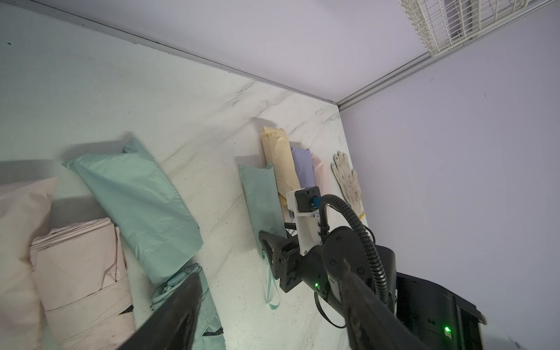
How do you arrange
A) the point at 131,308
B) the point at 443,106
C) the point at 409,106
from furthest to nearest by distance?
the point at 409,106, the point at 443,106, the point at 131,308

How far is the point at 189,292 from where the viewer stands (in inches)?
3.23

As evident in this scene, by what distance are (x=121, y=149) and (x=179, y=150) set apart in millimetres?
76

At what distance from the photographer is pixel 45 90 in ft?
0.765

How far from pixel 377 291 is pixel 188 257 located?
0.773 feet

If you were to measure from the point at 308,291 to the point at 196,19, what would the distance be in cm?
55.1

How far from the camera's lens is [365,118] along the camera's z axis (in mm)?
759

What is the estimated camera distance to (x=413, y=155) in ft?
2.191

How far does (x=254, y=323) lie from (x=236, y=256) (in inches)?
4.40

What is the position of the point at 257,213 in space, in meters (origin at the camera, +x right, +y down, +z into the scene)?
(-0.034, 0.073, 0.371)

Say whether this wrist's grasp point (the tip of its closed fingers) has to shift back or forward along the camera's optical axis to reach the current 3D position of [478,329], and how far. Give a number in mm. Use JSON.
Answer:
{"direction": "forward", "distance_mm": 69}

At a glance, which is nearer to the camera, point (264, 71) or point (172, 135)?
point (172, 135)

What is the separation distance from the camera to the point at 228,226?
35.3 centimetres

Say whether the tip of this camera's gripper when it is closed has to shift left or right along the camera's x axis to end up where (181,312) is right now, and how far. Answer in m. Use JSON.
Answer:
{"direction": "left", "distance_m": 0.036}

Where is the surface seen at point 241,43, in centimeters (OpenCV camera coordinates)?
(-7.0, -24.9, 40.6)

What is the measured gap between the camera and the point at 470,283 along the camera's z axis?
597mm

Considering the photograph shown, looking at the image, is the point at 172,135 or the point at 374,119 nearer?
the point at 172,135

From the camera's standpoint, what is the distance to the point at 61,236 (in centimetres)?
19.0

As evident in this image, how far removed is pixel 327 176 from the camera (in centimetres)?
52.5

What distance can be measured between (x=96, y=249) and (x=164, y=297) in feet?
0.297

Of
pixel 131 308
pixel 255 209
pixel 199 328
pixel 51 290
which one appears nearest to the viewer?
pixel 51 290

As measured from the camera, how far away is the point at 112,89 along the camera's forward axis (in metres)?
0.279

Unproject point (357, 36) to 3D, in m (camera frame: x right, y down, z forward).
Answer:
(0.194, -0.303, 0.469)

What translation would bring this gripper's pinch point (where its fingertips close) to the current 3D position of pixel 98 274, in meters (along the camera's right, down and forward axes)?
(-0.181, 0.048, 0.105)

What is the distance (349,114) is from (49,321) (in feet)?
2.852

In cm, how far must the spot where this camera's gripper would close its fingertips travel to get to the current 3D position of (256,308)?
31.3

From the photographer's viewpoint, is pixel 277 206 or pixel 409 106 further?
pixel 409 106
